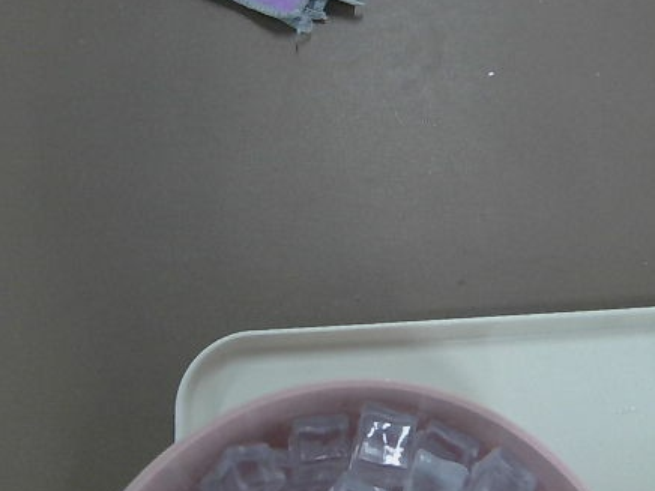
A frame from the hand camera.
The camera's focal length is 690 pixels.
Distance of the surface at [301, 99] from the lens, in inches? Close to 15.1in.
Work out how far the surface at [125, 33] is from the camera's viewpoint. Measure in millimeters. Estimated at 395mm.
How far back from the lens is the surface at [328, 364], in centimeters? Its depth is about 34.0cm.
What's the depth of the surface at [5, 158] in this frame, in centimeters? Maybe 37.5cm.
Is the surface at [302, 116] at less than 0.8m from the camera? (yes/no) yes
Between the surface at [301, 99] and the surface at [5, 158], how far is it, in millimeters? I'd say 156mm.
